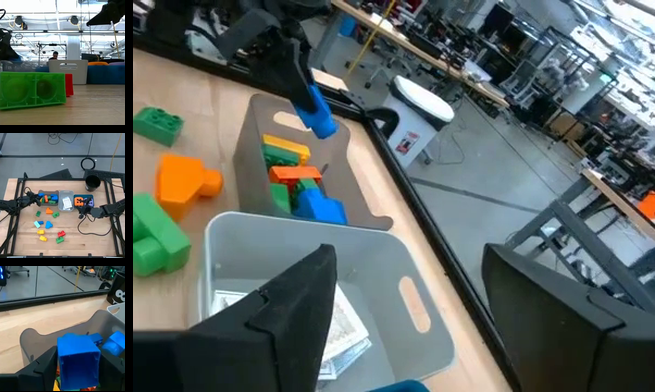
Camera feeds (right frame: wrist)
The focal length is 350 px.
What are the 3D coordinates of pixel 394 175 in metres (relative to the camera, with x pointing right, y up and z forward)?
(0.000, 0.036, 0.633)

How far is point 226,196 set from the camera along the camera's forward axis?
371mm

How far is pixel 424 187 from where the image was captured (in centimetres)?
264.7

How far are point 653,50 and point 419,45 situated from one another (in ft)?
10.737

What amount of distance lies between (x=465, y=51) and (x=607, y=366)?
10.350 feet

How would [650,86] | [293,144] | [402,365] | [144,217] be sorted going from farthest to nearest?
[650,86], [293,144], [402,365], [144,217]

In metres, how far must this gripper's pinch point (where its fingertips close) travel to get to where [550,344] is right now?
0.048

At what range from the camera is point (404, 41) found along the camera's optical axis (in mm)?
2268

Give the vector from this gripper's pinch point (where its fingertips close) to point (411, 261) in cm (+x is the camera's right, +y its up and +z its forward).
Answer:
(1.3, -4.5, 23.9)

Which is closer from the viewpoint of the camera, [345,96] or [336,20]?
[345,96]

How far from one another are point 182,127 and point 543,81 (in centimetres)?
510.9

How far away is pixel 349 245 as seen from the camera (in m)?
0.343

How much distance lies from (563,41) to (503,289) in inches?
208.72

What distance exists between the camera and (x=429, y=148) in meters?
3.239

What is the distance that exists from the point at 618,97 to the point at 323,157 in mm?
4935

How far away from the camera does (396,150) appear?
222.9 cm

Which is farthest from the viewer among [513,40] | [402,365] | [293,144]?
[513,40]

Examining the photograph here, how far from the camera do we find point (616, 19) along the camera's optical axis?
4282 millimetres

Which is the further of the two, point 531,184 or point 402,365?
point 531,184

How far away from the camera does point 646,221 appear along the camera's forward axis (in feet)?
6.683

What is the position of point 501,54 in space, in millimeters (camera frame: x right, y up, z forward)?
(1413, 1867, 4745)

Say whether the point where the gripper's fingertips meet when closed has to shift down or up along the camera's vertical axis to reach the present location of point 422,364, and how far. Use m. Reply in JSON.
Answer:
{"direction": "down", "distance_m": 0.127}

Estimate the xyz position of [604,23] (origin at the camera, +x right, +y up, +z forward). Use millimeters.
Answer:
(2523, 2073, 4356)

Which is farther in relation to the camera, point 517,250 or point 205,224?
point 517,250

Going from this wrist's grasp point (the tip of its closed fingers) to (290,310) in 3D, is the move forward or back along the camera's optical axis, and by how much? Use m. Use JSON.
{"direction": "back", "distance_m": 0.045}

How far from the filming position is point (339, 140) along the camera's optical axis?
0.479 m

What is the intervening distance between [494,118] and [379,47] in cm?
203.6
